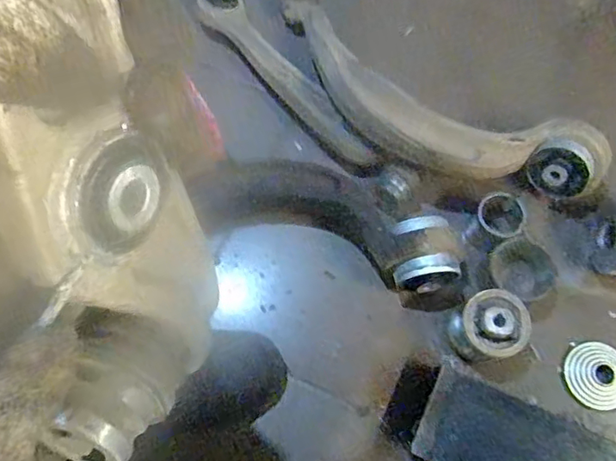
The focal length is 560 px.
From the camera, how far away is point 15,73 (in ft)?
0.432

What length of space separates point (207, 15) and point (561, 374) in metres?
0.653

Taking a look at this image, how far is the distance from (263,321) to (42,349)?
0.519 m

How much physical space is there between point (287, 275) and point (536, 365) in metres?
0.311

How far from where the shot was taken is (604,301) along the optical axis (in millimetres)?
696

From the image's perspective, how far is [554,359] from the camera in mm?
673

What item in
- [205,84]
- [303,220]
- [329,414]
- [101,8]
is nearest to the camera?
[101,8]

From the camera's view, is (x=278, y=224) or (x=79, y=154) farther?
(x=278, y=224)

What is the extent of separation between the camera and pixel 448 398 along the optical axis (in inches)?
24.79

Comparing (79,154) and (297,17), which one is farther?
(297,17)

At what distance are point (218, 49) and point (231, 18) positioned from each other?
4.7cm

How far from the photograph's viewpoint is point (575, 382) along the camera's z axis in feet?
2.172

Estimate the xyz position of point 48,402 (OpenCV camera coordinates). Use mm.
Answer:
(-74, 49, 161)

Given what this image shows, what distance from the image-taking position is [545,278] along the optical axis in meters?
0.701

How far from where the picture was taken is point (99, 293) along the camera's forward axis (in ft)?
0.643

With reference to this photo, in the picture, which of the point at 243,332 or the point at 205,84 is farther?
the point at 205,84

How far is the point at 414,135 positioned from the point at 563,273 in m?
0.255

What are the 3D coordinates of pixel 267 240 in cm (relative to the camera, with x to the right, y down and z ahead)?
(-5.1, 1.2, 70.9)

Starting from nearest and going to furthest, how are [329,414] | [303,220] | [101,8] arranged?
[101,8] → [329,414] → [303,220]

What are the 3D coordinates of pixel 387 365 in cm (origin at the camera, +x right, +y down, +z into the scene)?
(9.2, 15.7, 65.4)

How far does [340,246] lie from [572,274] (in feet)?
0.954

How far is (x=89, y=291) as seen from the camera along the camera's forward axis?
191 millimetres

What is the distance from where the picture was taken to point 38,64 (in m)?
0.134
